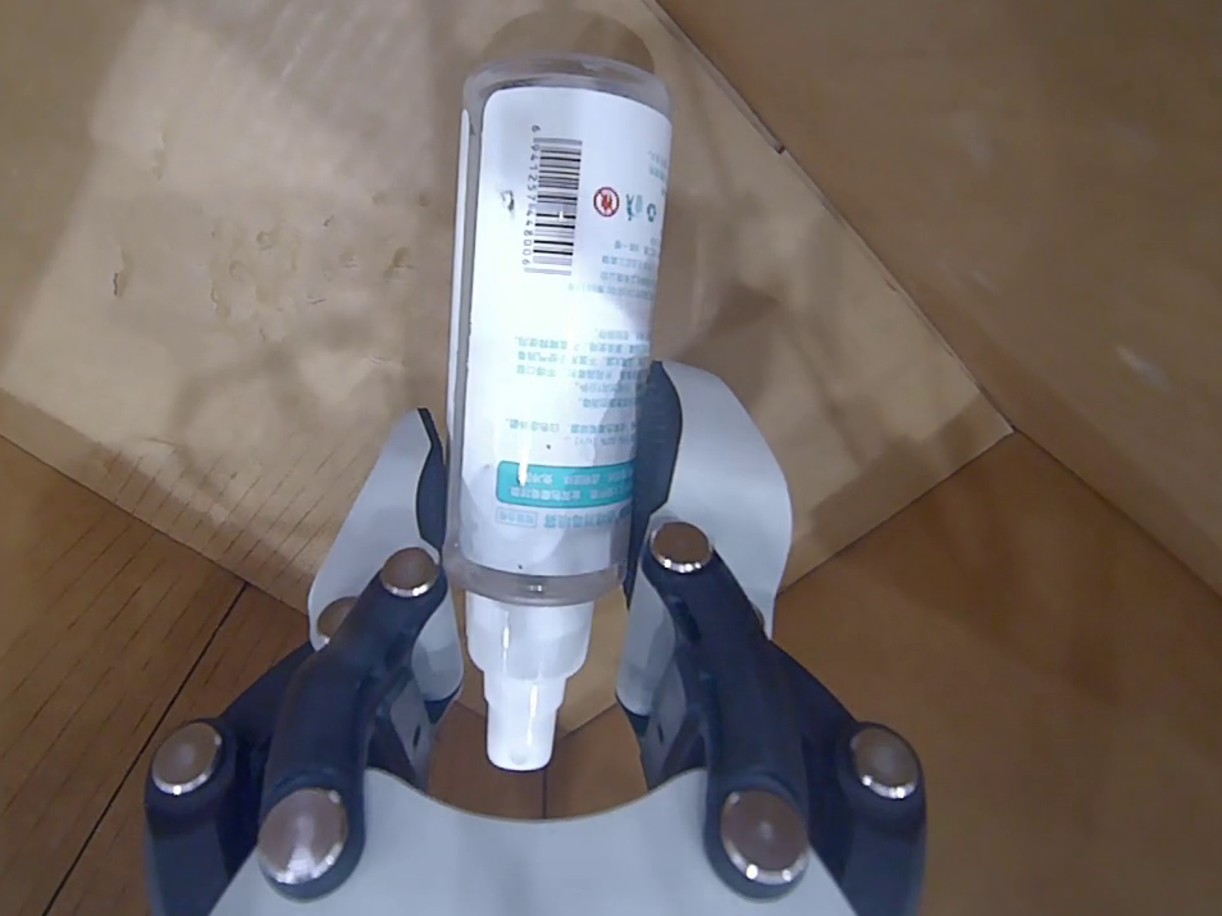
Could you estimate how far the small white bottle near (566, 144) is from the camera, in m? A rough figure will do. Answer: About 0.09 metres.
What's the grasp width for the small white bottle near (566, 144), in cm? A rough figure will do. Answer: About 3 centimetres.
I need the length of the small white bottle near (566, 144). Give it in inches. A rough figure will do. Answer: About 5 inches.
